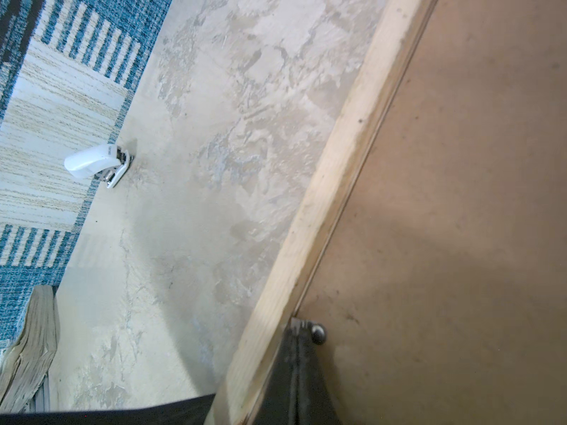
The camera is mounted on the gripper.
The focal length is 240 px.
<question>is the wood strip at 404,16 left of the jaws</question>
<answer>No</answer>
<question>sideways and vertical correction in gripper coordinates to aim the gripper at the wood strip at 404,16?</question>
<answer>Right 1.9 in, up 4.4 in</answer>
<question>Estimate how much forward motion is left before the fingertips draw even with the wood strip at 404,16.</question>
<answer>2.6 in</answer>
